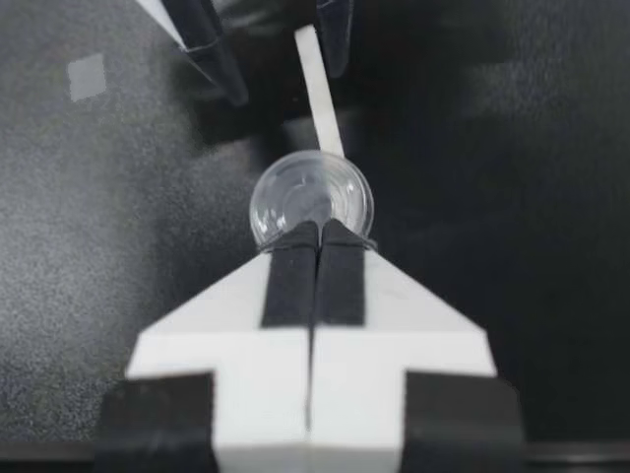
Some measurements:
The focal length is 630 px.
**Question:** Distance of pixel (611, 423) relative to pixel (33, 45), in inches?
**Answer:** 12.2 inches

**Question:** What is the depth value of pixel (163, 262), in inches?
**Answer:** 10.8 inches

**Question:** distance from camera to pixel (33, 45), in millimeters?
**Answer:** 316 millimeters

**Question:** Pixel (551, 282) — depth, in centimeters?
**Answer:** 23.8 centimeters

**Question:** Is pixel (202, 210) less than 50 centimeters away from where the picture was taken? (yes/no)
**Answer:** yes

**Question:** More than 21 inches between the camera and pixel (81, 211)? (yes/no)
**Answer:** no

